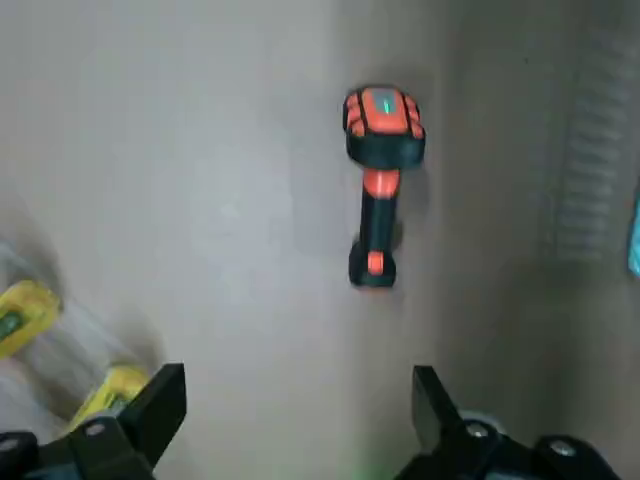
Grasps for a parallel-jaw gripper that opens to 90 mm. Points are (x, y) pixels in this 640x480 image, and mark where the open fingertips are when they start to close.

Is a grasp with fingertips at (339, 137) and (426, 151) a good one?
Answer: Yes

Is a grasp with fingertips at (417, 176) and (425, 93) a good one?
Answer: Yes

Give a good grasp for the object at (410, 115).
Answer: [[339, 145], [429, 127]]

